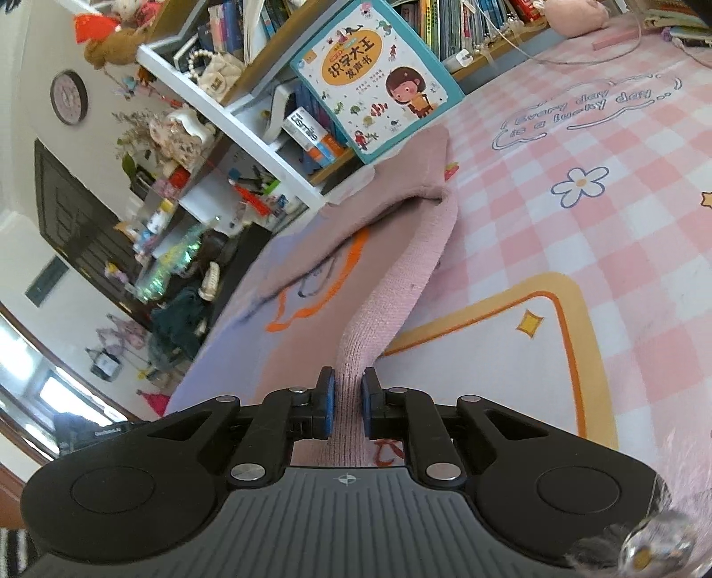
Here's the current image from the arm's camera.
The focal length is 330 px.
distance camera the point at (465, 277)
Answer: About 20.3 centimetres
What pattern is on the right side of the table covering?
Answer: pink and white checks
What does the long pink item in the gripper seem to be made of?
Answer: It seems to be made of soft, ribbed knitted fabric.
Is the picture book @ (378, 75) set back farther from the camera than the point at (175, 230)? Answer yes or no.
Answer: No
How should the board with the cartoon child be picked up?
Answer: grip it by its edges
